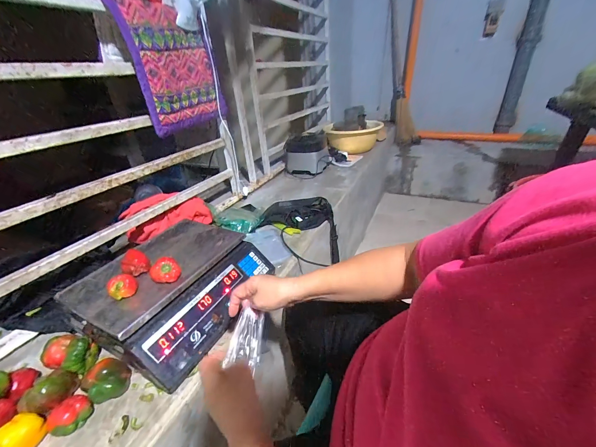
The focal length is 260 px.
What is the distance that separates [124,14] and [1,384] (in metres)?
0.753

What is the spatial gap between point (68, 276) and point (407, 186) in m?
1.940

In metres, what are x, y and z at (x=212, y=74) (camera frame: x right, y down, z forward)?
(-0.278, -0.485, 0.854)

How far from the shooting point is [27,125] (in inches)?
23.51

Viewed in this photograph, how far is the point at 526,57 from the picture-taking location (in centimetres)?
180.9

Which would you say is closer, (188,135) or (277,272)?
(277,272)

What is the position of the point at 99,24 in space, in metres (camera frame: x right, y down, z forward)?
(-0.445, -0.445, 0.586)

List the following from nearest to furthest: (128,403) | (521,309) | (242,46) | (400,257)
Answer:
(521,309)
(400,257)
(128,403)
(242,46)

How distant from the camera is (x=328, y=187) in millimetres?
1137

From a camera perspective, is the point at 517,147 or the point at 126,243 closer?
the point at 126,243

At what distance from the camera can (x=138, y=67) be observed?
0.630m

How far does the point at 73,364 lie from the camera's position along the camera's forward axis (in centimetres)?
46.1

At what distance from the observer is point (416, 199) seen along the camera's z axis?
1.865 m

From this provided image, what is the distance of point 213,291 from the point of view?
560mm

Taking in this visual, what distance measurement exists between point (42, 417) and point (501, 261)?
64.6 centimetres

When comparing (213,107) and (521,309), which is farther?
(213,107)

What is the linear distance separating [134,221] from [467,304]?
0.773 metres

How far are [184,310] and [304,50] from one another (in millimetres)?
1521

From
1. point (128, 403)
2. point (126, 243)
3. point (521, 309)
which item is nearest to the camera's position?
point (521, 309)

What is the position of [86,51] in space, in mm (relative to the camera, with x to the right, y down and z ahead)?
(-504, -411, 625)

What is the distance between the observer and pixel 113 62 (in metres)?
0.622

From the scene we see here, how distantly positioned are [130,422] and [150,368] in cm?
7.9

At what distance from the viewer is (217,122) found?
2.941 ft
